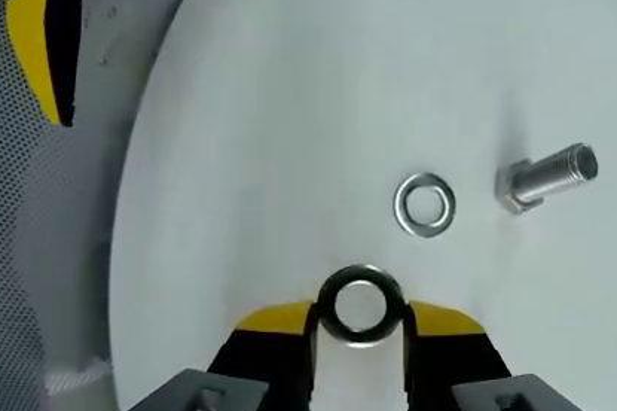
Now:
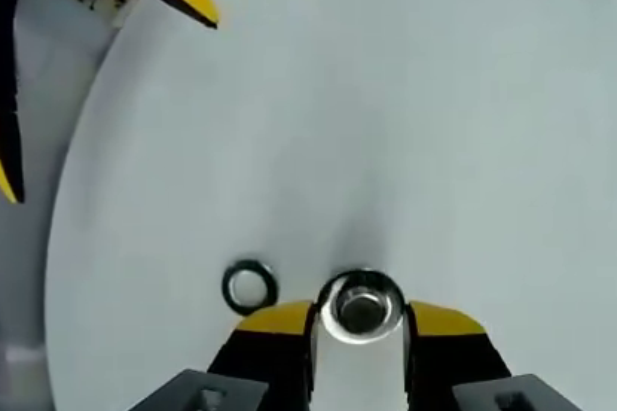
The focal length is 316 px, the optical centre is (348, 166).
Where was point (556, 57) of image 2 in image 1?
[595, 8]
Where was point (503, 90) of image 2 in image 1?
[571, 29]
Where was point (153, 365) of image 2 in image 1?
hidden
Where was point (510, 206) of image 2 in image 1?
[600, 116]
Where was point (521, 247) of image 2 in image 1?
[613, 149]
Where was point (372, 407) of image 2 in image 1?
[544, 312]
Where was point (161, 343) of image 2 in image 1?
hidden
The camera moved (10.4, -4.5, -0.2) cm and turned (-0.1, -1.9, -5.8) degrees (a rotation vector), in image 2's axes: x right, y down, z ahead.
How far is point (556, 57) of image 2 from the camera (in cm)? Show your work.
Same point in image 1: (595, 8)
Lens distortion: too large to triangulate
Estimated depth ≈ 21.4 cm
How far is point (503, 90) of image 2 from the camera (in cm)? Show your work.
Same point in image 1: (571, 29)
Lens distortion: too large to triangulate
Estimated depth ≈ 20.4 cm
